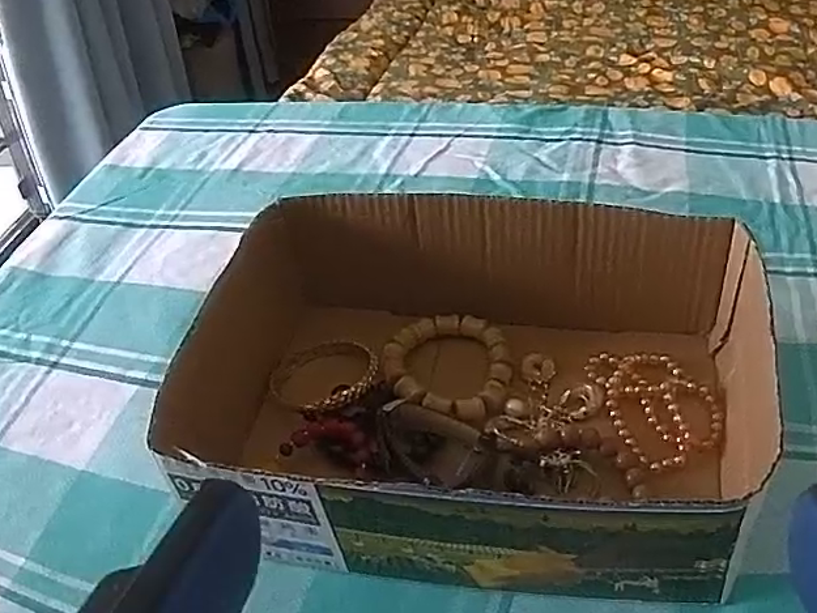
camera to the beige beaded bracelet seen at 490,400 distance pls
45.5 centimeters or so.
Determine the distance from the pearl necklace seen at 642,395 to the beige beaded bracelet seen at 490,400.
It's about 8.6 centimeters.
